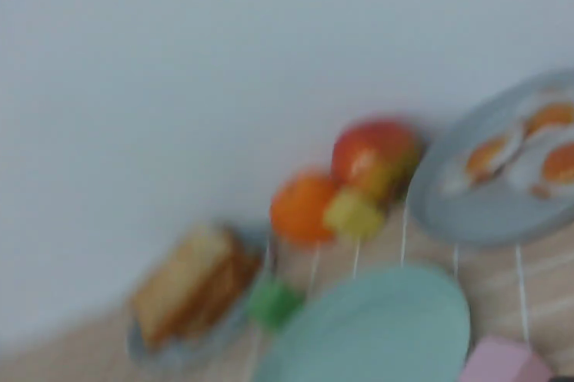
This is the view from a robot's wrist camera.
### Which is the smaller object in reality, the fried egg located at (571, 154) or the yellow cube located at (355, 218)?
the yellow cube

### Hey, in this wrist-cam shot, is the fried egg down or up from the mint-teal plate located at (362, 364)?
up

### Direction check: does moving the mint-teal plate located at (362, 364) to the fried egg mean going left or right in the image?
right

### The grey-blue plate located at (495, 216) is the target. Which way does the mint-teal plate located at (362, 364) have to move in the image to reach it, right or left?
right

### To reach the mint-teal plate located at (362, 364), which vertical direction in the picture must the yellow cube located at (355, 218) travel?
down

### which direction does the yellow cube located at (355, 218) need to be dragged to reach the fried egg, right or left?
right

